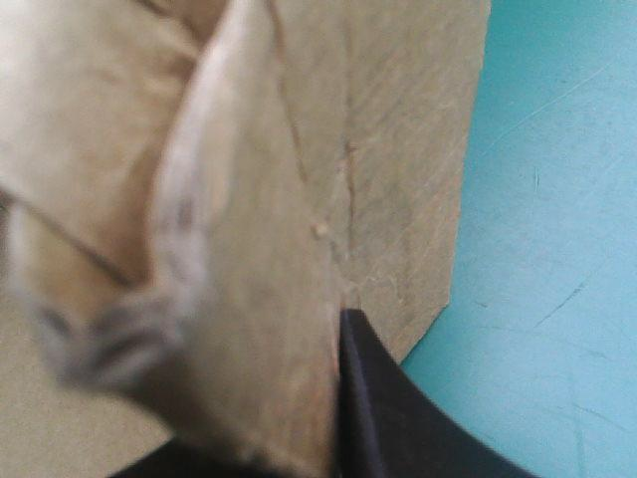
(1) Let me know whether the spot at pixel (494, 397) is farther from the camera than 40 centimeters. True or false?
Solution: false
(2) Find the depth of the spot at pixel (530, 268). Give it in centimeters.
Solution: 20.3 centimeters
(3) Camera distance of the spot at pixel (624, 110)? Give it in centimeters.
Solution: 21.8 centimeters
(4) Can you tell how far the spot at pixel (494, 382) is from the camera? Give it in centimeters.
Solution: 19.0 centimeters
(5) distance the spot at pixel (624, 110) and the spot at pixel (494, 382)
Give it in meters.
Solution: 0.132 meters
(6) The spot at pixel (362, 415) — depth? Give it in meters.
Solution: 0.075 meters
